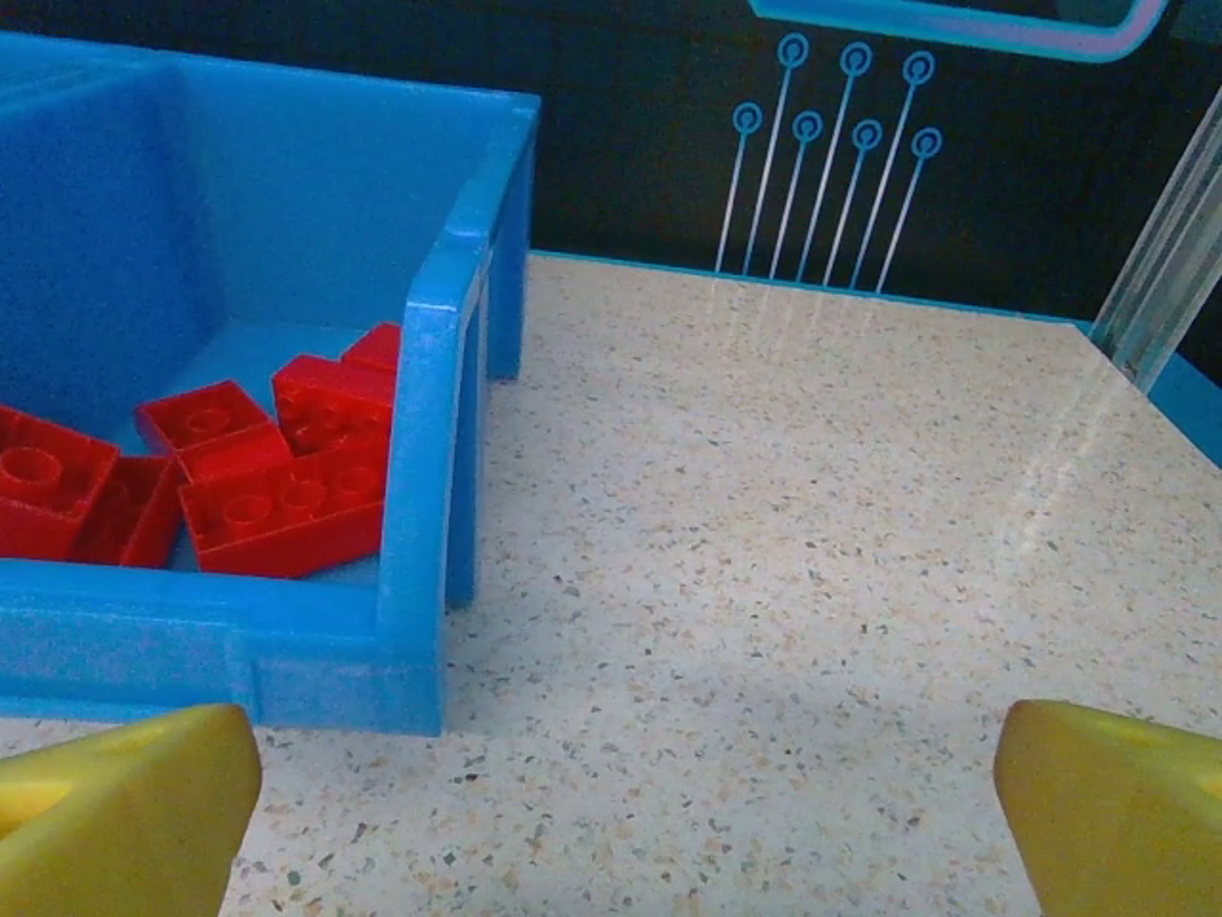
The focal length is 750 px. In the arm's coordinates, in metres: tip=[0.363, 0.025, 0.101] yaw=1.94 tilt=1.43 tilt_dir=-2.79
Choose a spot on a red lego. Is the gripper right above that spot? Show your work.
Red lego: at (52, 467)
Spot straight below the gripper: below the picture
Error right in the picture: about -0.142 m
Error up in the picture: about 0.099 m
Picture right, in the arm's axes = (cos(yaw), sin(yaw)) = (cos(1.94), sin(1.94)) = (-0.361, 0.933)
Picture up, in the arm's axes = (-sin(yaw), cos(yaw)) = (-0.933, -0.361)
Move = error right * picture right + error up * picture up = -0.142 * (-0.361, 0.933) + 0.099 * (-0.933, -0.361) = (-0.041, -0.168) m
Target = tip + move = (0.363, 0.025) + (-0.041, -0.168) = (0.322, -0.143) m
Length of the move = sqrt((-0.041)^2 + (-0.168)^2) = 0.173 m
Lined up (within 0.02 m)? 0.173 >= 0.02, so no
